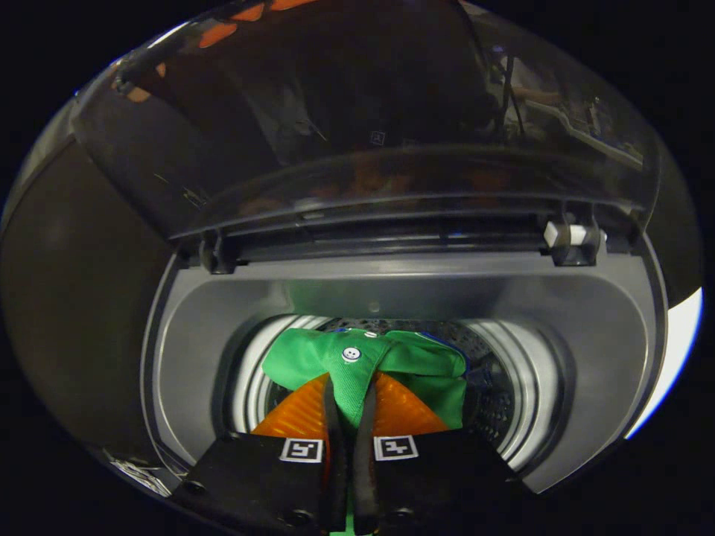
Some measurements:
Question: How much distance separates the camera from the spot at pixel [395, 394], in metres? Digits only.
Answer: 0.109

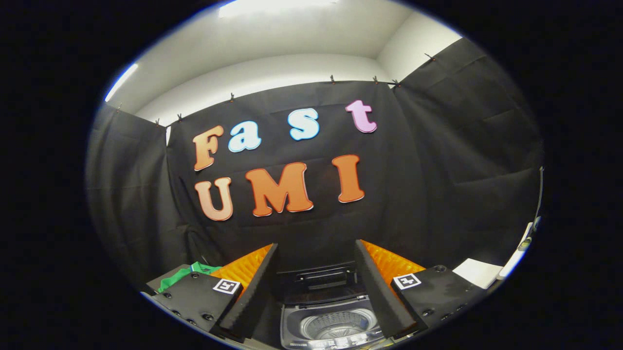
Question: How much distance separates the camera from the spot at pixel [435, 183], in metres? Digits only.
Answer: 0.853

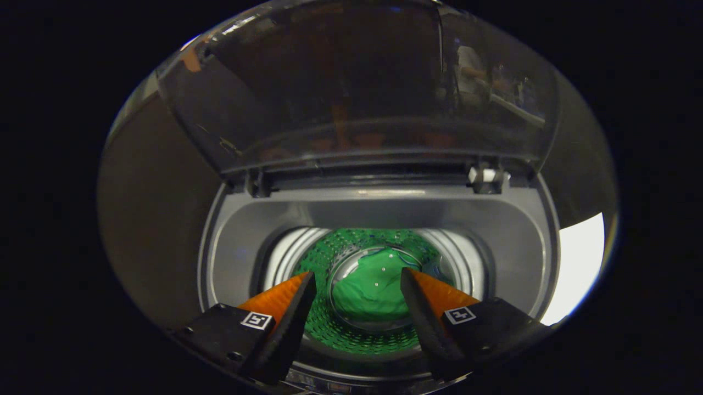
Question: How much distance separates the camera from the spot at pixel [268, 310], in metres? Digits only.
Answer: 0.083

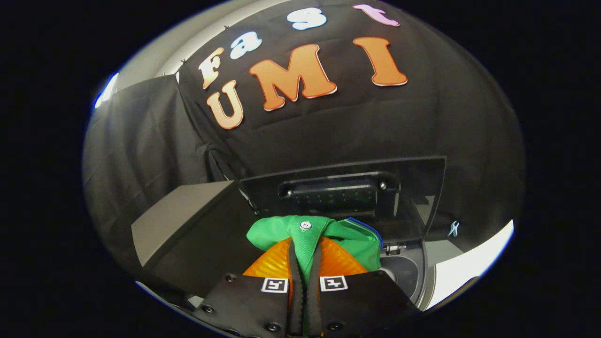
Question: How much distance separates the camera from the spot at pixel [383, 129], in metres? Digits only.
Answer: 0.575

